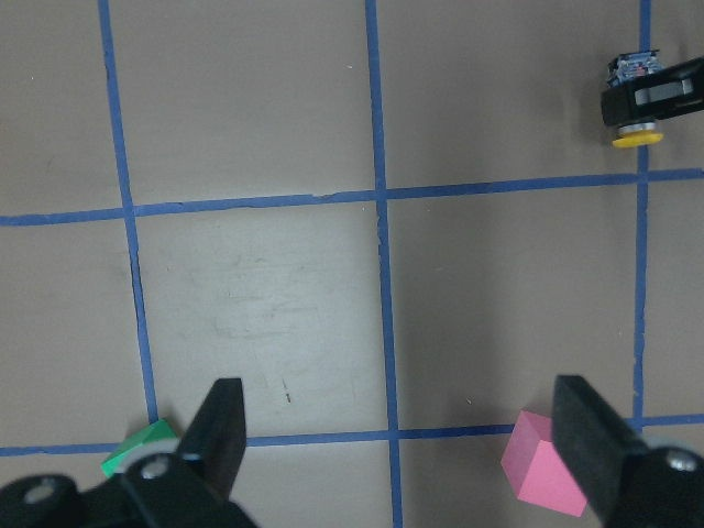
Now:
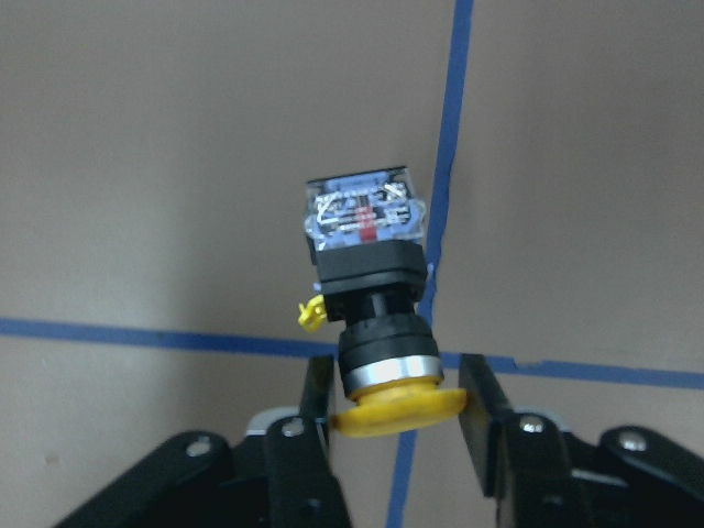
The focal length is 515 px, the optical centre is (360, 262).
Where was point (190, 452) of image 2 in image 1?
on the gripper
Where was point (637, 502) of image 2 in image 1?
on the gripper
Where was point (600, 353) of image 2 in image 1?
out of view
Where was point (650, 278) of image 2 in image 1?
out of view
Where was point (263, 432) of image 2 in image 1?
on the gripper
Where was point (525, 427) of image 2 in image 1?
on the gripper
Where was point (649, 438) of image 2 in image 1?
on the gripper
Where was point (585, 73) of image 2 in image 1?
out of view
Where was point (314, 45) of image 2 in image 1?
out of view
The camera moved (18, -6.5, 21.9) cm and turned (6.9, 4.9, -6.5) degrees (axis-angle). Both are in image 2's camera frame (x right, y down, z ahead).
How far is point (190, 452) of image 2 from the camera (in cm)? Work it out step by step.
In image 1: it moves with the camera, so can't triangulate
Depth by eye ≈ 10.3 cm
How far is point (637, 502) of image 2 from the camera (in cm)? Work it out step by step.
In image 1: it moves with the camera, so can't triangulate
Depth by eye ≈ 9.6 cm
